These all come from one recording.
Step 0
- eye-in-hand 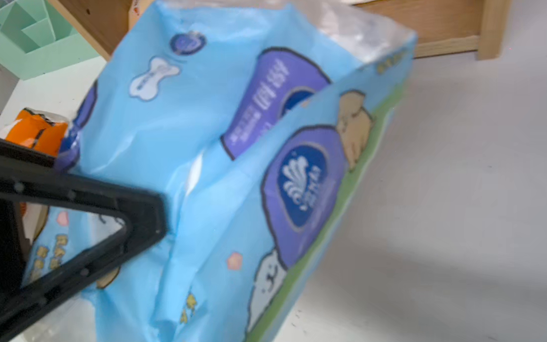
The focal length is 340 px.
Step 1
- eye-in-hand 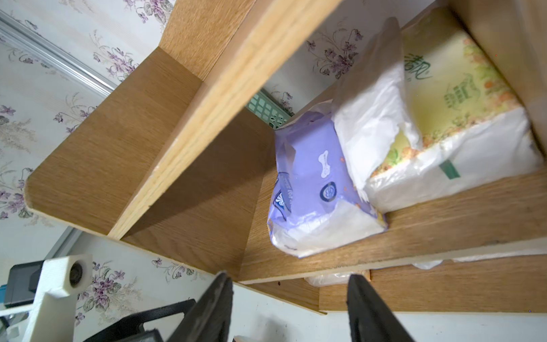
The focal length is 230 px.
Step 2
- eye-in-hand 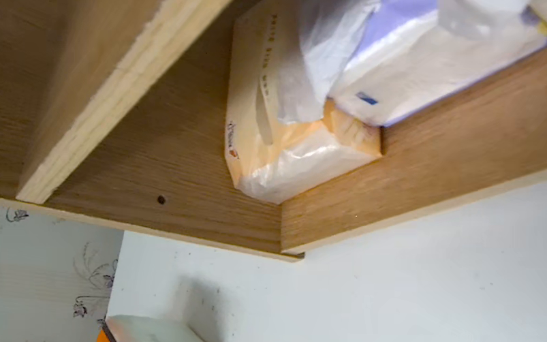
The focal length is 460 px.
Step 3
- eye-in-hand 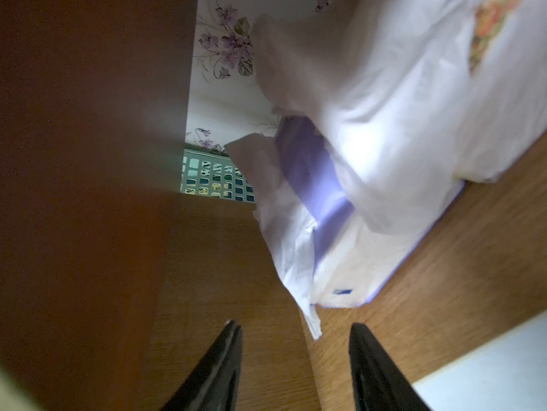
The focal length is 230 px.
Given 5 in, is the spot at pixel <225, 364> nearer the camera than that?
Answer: Yes
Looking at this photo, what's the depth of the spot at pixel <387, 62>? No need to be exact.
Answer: 3 in
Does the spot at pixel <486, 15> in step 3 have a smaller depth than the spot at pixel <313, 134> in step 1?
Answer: Yes
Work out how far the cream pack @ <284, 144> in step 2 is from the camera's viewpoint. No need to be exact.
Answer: 10 in
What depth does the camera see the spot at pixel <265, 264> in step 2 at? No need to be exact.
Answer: 13 in
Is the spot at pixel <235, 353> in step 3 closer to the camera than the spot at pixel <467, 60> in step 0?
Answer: Yes
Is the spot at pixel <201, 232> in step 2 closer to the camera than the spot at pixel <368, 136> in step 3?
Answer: No
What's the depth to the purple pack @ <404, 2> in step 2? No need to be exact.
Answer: 7 in
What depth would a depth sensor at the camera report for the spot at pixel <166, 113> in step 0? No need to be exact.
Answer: 5 in
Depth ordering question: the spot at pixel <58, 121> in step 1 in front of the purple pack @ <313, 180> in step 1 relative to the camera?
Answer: No
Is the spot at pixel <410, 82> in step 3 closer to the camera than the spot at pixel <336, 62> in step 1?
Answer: Yes
